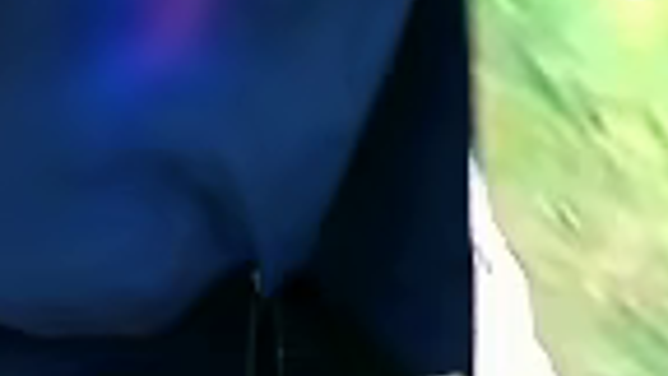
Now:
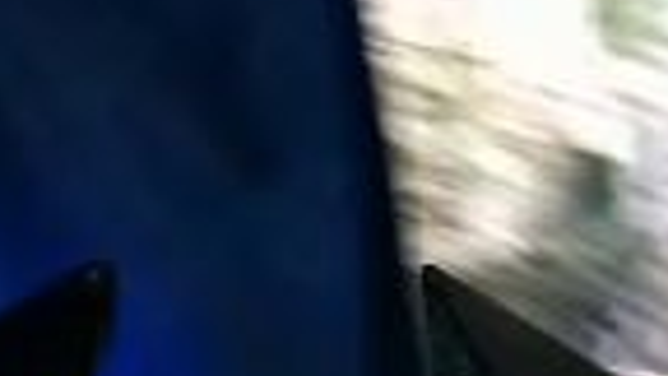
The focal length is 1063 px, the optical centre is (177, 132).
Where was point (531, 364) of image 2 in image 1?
on the gripper
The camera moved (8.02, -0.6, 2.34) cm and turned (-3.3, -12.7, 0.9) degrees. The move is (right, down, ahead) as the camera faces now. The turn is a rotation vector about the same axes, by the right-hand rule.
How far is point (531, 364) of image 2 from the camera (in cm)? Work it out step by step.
Match in image 1: it moves with the camera, so can't triangulate
Depth by eye ≈ 12.7 cm
